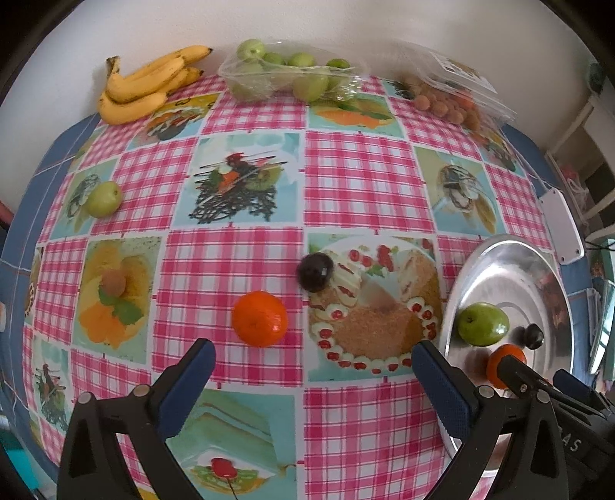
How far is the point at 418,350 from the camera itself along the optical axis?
0.10 meters

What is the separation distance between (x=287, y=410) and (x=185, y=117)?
13.86 inches

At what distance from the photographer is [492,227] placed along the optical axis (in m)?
0.21

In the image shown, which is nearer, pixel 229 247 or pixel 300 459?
pixel 300 459

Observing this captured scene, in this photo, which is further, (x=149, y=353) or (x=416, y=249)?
(x=416, y=249)

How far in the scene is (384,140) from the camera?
9.04 inches

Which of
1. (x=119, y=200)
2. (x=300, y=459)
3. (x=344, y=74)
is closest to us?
(x=300, y=459)

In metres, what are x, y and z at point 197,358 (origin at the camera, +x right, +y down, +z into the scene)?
(-0.048, 0.037, 0.085)

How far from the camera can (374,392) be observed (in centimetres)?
15.3

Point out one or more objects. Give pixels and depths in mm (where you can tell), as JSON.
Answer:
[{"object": "small green fruit", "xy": [103, 199]}, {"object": "dark plum", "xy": [315, 272], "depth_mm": 155}]

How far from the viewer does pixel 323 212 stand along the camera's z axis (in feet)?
0.64

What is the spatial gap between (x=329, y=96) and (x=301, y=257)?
8.32 inches

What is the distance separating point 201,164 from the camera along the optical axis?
20.8cm

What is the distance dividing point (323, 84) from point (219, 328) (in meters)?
0.28

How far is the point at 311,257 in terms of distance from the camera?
0.16 metres

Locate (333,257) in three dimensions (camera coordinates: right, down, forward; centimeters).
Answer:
(1.7, -1.0, 18.4)

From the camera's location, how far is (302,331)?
0.542 feet

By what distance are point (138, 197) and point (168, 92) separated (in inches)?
8.34
